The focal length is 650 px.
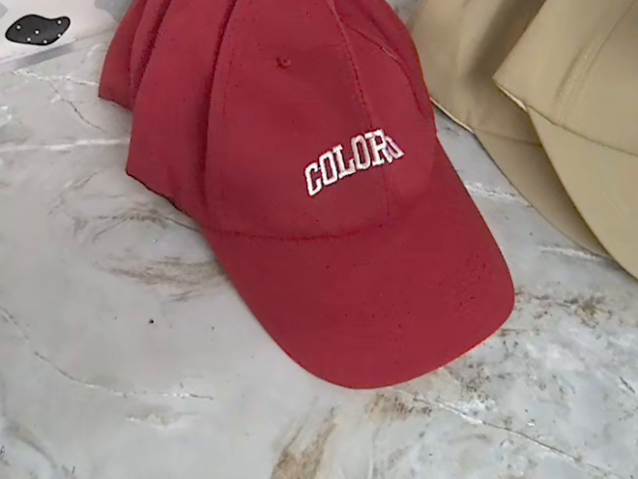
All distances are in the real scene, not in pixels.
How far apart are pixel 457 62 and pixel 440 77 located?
15 mm

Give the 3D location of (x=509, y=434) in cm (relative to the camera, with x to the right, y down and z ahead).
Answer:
(9.4, 9.2, 36.3)

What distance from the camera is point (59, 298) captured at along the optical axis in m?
0.355

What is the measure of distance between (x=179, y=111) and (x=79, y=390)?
0.148 m

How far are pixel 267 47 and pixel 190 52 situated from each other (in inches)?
1.66

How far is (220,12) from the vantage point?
1.107 feet

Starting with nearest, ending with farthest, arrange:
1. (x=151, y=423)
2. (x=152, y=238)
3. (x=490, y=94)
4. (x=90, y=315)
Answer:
1. (x=151, y=423)
2. (x=90, y=315)
3. (x=152, y=238)
4. (x=490, y=94)

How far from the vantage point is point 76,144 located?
16.10 inches

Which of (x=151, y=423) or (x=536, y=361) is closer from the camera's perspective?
(x=151, y=423)

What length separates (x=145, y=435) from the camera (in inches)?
12.88

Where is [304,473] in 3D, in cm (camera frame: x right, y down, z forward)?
(-1.1, 10.7, 33.3)

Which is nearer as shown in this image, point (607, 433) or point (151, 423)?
point (151, 423)

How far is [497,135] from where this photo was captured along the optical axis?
0.452m

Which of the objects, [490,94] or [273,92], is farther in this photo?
[490,94]

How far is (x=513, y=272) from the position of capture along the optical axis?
1.359 feet

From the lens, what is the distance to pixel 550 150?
41.2 cm

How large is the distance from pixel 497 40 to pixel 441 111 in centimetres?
6.0

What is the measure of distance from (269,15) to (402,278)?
0.150 metres

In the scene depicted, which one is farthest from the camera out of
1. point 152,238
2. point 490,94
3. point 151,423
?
point 490,94

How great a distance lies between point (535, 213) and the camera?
440mm

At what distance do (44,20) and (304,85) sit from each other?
0.781 ft

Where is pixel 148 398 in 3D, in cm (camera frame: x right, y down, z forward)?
(-9.1, 7.7, 33.7)

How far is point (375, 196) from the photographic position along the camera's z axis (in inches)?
14.20
